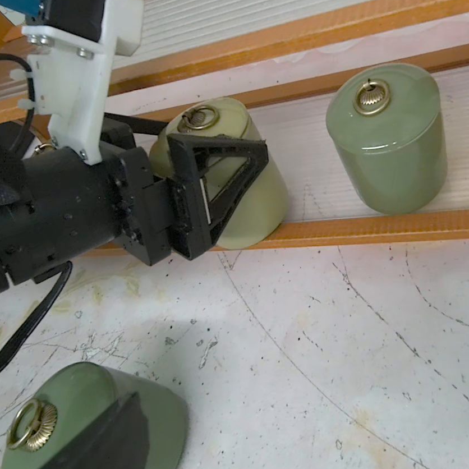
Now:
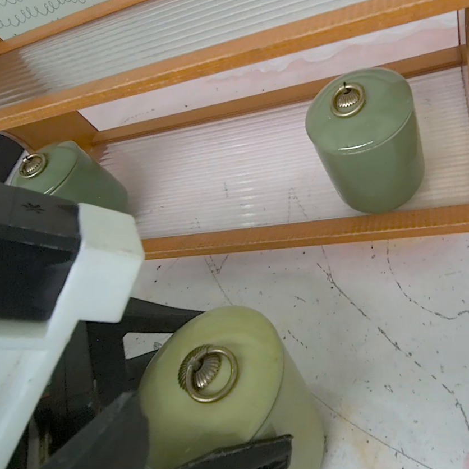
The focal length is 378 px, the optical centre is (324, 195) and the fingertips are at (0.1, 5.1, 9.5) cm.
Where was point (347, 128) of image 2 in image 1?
[370, 126]
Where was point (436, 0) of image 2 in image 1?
out of view
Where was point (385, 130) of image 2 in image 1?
[411, 130]
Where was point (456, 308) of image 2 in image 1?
out of view
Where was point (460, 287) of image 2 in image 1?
out of view
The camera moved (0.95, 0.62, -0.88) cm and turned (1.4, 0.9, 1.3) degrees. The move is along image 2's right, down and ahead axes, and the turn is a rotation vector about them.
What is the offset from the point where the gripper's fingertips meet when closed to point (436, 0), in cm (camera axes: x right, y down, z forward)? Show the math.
Same point in image 1: out of view, so can't triangulate
Depth by eye ≈ 18.2 cm
Right of the camera ≈ 5.4 cm
Down from the camera ≈ -8.8 cm
Offset = (right, down, depth) - fingertips = (5.4, -8.8, 18.2) - (0.1, 5.1, 9.5) = (5.3, -13.9, 8.7) cm
Would the fingertips close on that exact spot? no
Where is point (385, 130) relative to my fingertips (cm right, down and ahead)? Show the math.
Same point in image 1: (411, 130)
Lens distortion: small
With the camera's turn undone = (411, 130) rotated by (-1.4, -0.9, -1.3) degrees = (403, 138)
Shift in x = 403 - 385 = 18 px
Pixels from centre = 403 - 324 = 79 px
Depth = (focal length × move right - pixels from centre × move ahead) / shift = (378 × 0.95 - 79 × (-0.88)) / 18 = (359.1 - (-69.52)) / 18 = 428.62 / 18 = 23.8 cm
Right of the camera ≈ 3.9 cm
Down from the camera ≈ -3.8 cm
Offset = (right, down, depth) - fingertips = (3.9, -3.8, 23.8) - (0.1, 5.1, 9.5) = (3.8, -8.9, 14.3) cm
Would the fingertips close on that exact spot? no
